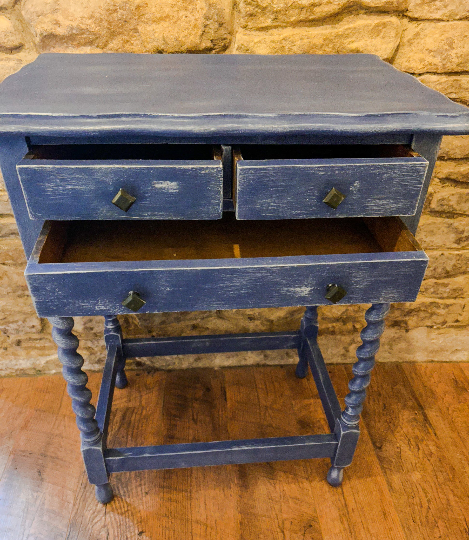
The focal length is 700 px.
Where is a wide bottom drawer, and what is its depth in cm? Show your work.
Location: (222, 264)
Opposite edges: (25, 273), (427, 259)
Span in the image = √((427 − 25)² + (273 − 259)²) = 402 px
Real span ≈ 56.1 cm
Distance from the camera = focal length × real span / span in the image = 700 × 56.1 / 402 = 97.7 cm
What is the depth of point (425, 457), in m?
1.314
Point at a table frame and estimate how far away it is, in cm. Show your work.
Location: (216, 449)
Opposite edges: (73, 406), (365, 392)
Span in the image = √((365 − 73)² + (406 − 392)²) = 292 px
Real span ≈ 48.9 cm
Distance from the camera = focal length × real span / span in the image = 700 × 48.9 / 292 = 117.2 cm
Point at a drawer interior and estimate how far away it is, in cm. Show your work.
Location: (221, 240)
Opposite edges: (37, 248), (412, 237)
Span in the image = √((412 − 37)² + (248 − 237)²) = 375 px
Real span ≈ 58.1 cm
Distance from the camera = focal length × real span / span in the image = 700 × 58.1 / 375 = 108.5 cm
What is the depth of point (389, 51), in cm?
120.4
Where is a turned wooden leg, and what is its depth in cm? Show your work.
Location: (83, 406)
Opposite edges: (60, 317), (105, 501)
Span in the image = √((105 − 60)² + (501 − 317)²) = 189 px
Real span ≈ 29.6 cm
Distance from the camera = focal length × real span / span in the image = 700 × 29.6 / 189 = 109.6 cm
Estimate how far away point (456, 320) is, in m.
1.497
